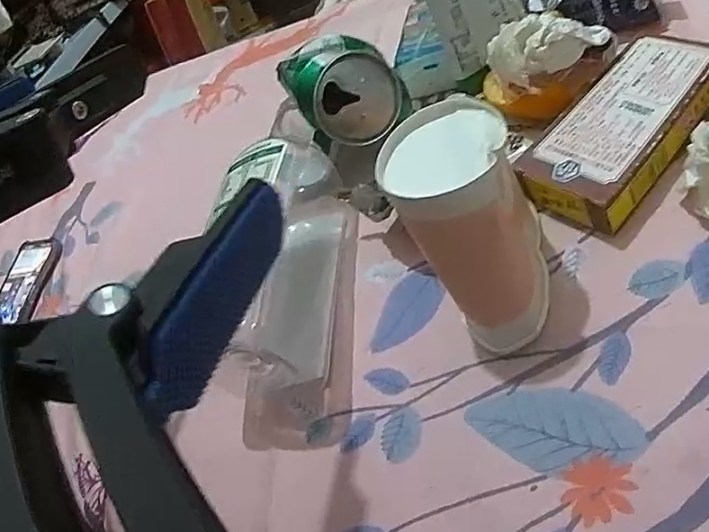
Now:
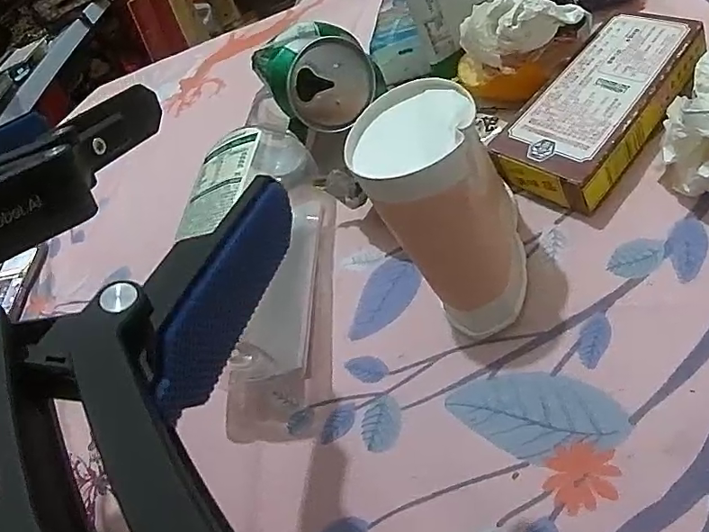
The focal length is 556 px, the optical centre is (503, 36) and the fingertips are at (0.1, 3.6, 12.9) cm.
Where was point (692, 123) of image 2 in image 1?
out of view
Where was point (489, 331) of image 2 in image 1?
[510, 347]
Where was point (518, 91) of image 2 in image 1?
[543, 110]
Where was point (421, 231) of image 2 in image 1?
[445, 247]
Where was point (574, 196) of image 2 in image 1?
[597, 217]
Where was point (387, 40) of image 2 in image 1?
[412, 55]
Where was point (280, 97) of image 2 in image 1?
[306, 110]
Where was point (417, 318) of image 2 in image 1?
[439, 332]
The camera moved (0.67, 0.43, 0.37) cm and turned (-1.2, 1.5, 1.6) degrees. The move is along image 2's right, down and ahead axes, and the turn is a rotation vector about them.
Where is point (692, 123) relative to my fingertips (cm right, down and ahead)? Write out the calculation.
Match in image 1: out of view, so can't triangulate
Depth ≈ 20.3 cm
Right of the camera ≈ 7.2 cm
Down from the camera ≈ 3.3 cm
Offset = (right, down, depth) - fingertips = (7.2, 3.3, 20.3) - (0.1, 3.6, 12.9) = (7.1, -0.3, 7.4) cm
Between the fingers? no
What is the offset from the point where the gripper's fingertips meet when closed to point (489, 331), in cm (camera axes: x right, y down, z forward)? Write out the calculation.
Match in image 1: (510, 347)
Lens distortion: too large to triangulate
Depth ≈ 20.1 cm
Right of the camera ≈ -0.6 cm
Down from the camera ≈ 11.9 cm
Offset = (right, down, depth) - fingertips = (-0.6, 11.9, 20.1) - (0.1, 3.6, 12.9) = (-0.7, 8.3, 7.2) cm
Between the fingers? no
